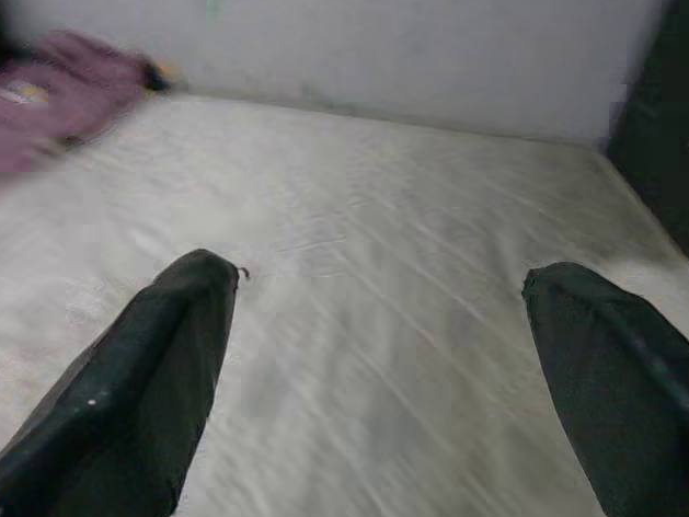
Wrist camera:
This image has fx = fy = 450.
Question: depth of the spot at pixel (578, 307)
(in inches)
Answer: About 3.2 in.

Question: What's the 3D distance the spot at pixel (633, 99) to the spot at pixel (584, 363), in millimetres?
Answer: About 1241 mm.

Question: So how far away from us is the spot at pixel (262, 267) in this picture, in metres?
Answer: About 0.699 m.

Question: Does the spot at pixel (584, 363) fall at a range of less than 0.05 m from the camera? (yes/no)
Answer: No.

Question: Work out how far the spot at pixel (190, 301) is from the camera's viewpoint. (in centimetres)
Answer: About 7.4 cm.

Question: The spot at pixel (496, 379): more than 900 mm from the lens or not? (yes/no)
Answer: No.

